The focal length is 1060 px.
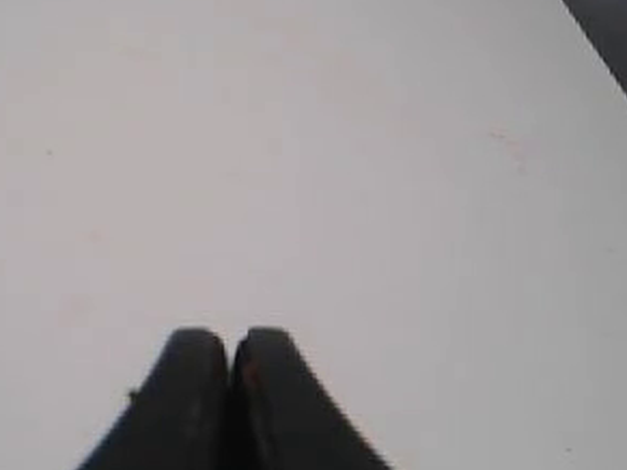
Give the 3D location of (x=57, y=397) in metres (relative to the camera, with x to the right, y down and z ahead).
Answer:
(-0.083, 0.053, 0.344)

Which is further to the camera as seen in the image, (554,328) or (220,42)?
(220,42)

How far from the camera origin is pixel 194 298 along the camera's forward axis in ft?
1.29

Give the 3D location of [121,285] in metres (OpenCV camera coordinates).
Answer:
(-0.071, 0.019, 0.391)

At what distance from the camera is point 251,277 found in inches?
16.15

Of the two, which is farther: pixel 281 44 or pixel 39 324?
pixel 281 44

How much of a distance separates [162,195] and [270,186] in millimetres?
49

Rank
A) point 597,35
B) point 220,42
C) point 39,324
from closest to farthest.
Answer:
point 39,324
point 220,42
point 597,35

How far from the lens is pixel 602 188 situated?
0.51 meters

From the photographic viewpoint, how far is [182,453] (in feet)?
0.29

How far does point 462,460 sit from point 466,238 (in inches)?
4.86

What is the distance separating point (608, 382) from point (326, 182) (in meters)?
0.14

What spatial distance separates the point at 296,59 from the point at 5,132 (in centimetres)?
17.0

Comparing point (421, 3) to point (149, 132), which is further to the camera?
point (421, 3)

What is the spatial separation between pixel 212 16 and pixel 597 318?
10.66 inches

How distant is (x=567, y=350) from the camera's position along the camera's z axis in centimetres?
41.3

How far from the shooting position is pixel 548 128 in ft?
1.79

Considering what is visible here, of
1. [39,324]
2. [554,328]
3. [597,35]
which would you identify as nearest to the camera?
[39,324]

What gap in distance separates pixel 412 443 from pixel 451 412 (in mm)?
22

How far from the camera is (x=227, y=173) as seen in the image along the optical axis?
46.2 cm

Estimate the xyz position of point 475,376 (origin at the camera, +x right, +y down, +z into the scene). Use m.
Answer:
(0.057, 0.050, 0.392)

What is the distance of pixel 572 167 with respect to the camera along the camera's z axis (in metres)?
0.52

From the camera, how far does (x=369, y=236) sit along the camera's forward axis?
0.45 m
